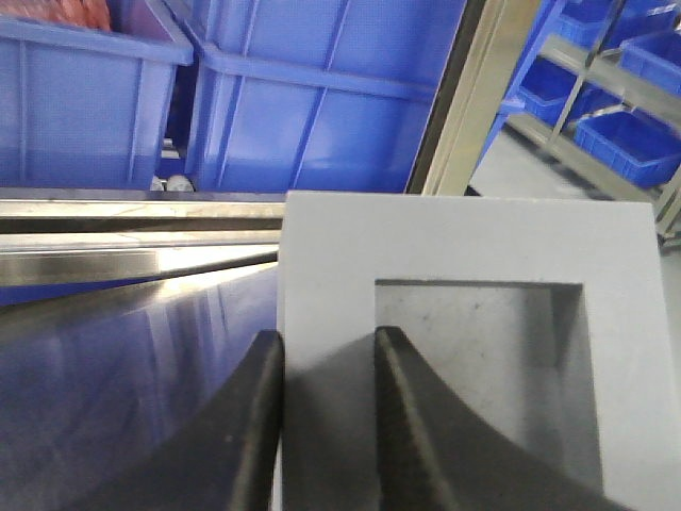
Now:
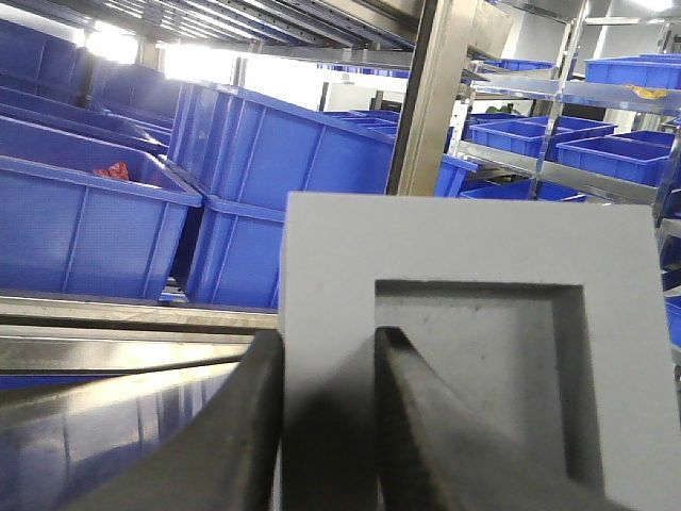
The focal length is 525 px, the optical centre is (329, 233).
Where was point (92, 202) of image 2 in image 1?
[34, 61]
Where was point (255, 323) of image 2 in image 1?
[273, 213]
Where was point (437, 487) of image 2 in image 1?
on the gripper
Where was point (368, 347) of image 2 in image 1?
moved
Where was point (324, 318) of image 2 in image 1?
moved
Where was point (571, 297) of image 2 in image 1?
moved
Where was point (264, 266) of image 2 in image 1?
[283, 138]
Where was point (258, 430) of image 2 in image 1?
on the gripper
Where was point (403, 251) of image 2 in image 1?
moved
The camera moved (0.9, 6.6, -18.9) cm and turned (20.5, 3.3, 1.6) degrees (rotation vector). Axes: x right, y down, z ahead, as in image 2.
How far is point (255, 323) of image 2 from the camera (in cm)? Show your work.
Match in image 1: (273, 213)
Lens distortion: small
With the camera's turn undone = (273, 213) rotated by (-20.5, -3.3, -1.6) degrees = (240, 410)
Disparity in y = 410 - 323 = 87 px
Pixels from centre = 410 - 233 = 177 px
Depth = (focal length * move down - pixels from centre * move ahead) / disparity = (525 * 6.6 - 177 * (-18.9)) / 87 = (3465 - (-3345.3)) / 87 = 6810.3 / 87 = 78.3 cm
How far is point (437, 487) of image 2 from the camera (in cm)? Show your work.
Match in image 1: it moves with the camera, so can't triangulate
Depth by eye: about 6.6 cm
